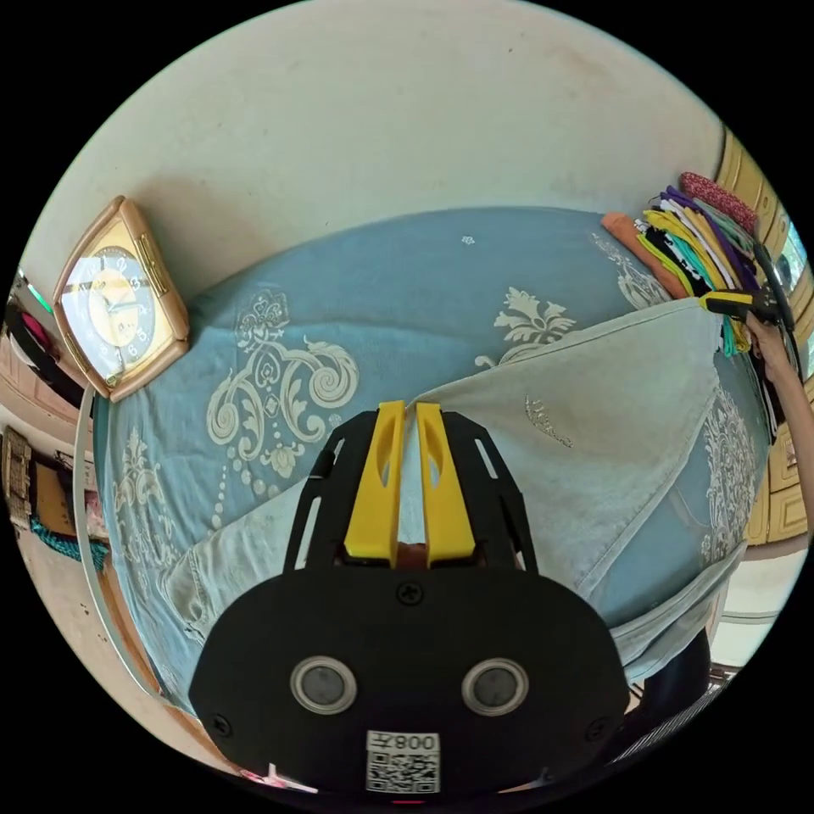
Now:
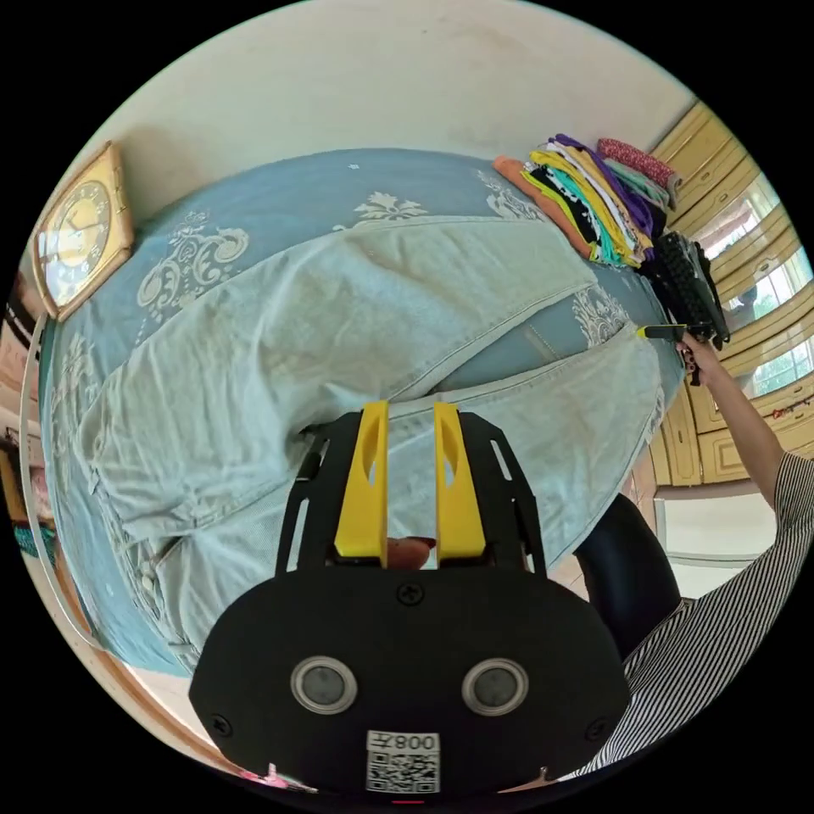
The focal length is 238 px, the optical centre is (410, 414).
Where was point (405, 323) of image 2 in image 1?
[573, 528]
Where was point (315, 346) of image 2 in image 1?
hidden
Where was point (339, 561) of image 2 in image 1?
on the gripper
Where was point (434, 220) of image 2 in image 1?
[585, 337]
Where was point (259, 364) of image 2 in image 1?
hidden
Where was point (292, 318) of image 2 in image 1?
hidden
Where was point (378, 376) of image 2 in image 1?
hidden
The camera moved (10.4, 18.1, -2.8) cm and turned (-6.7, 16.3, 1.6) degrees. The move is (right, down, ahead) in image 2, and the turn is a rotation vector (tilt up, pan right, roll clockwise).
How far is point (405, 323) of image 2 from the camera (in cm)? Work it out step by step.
Match in image 1: (573, 528)
Lens distortion: too large to triangulate
Estimated depth ~ 25.4 cm
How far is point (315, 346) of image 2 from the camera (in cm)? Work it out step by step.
Match in image 1: hidden, so can't triangulate
Estimated depth ~ 21.4 cm
